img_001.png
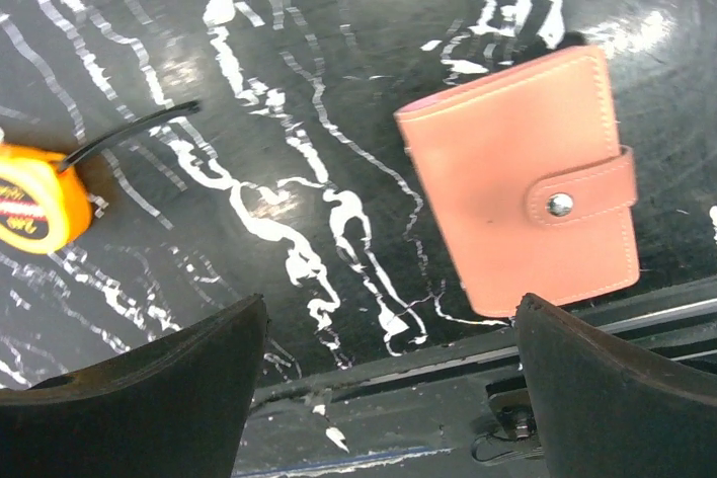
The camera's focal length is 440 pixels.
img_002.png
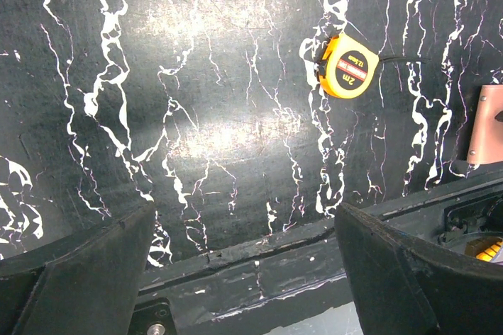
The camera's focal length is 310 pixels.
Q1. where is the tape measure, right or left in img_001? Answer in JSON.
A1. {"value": "left"}

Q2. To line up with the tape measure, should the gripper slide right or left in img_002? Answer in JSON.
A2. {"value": "right"}

